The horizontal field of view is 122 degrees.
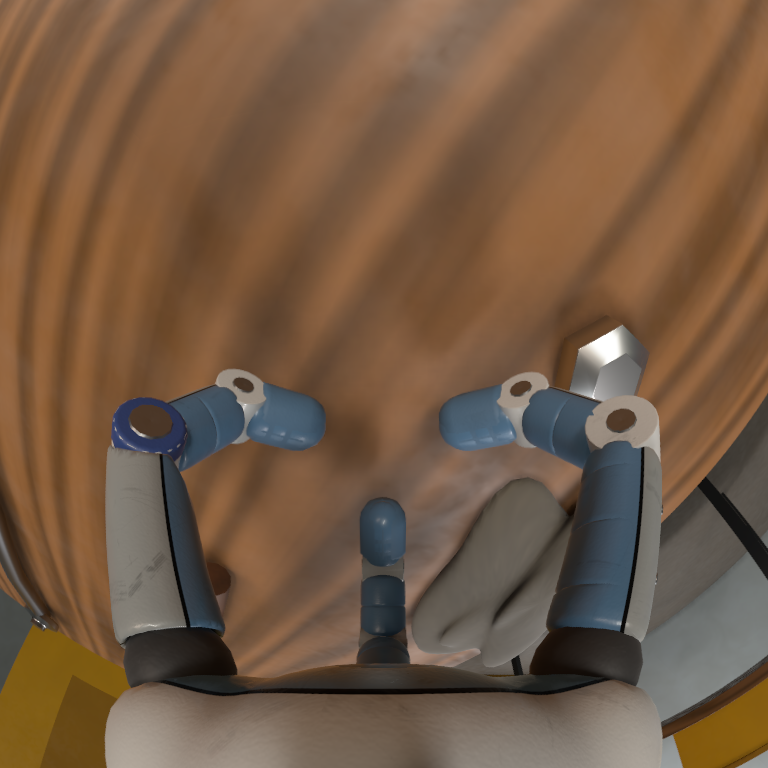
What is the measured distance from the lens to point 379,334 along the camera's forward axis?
12.6 cm

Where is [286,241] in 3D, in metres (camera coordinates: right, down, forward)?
(-0.032, -0.047, 0.111)

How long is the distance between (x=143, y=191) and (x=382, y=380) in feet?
0.38

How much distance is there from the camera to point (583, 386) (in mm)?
119

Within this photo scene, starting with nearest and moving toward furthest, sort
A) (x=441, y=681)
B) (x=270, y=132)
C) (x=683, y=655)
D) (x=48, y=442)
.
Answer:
(x=441, y=681)
(x=270, y=132)
(x=48, y=442)
(x=683, y=655)

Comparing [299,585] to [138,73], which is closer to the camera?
[138,73]

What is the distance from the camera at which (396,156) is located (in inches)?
3.87

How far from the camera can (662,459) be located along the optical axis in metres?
0.16

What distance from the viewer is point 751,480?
1.34 m

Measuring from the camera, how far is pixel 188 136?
0.09 m

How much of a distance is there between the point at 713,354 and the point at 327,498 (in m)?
0.21

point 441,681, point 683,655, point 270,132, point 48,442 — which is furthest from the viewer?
point 683,655

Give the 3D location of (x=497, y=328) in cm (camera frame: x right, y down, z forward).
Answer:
(4.1, -2.0, 12.5)

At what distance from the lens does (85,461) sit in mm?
157

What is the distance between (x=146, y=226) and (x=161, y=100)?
0.05 meters

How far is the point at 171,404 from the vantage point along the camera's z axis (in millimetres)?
77

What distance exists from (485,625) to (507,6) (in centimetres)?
31.9

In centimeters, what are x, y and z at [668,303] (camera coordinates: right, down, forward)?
(12.2, -3.4, 11.9)

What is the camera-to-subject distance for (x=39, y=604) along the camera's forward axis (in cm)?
28.0

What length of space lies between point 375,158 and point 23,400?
0.754 feet

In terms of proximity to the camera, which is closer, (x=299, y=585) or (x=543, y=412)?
(x=543, y=412)

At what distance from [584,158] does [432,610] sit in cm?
25.0

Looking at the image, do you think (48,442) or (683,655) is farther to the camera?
(683,655)
